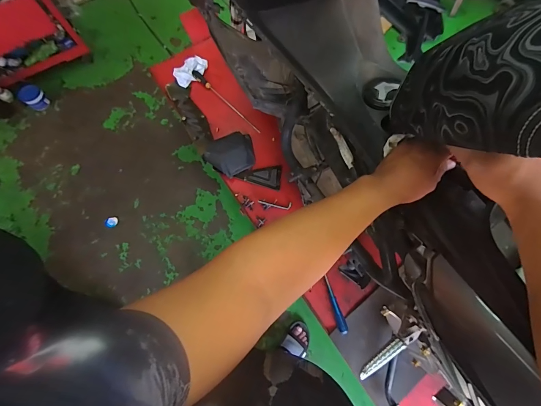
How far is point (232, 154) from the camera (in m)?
1.101
